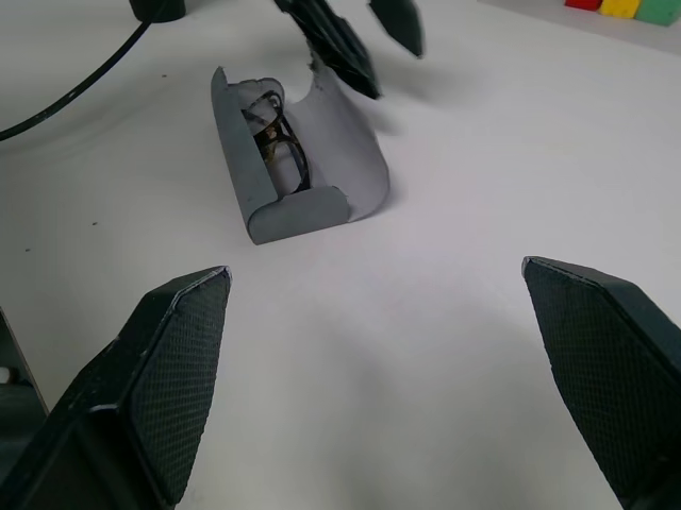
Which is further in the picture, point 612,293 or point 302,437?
point 302,437

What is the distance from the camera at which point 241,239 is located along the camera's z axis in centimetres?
23.7

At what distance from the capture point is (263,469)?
14.2 cm

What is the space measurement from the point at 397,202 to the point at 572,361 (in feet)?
0.604

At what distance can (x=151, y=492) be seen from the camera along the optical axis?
62 millimetres

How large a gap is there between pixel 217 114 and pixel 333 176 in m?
0.092

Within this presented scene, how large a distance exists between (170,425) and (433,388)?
0.115 m

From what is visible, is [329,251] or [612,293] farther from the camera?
[329,251]

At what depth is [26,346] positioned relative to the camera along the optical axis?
0.190 m

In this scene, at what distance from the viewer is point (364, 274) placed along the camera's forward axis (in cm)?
21.6

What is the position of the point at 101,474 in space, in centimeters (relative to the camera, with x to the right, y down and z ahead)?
(-3.2, 3.0, 5.5)

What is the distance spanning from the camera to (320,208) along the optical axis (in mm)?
233

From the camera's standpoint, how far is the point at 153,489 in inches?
2.44

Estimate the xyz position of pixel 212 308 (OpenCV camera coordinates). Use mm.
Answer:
(-26, 12, 88)

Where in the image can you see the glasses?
[279,145]

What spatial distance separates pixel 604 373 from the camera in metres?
0.070

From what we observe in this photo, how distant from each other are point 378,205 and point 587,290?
18.1 cm
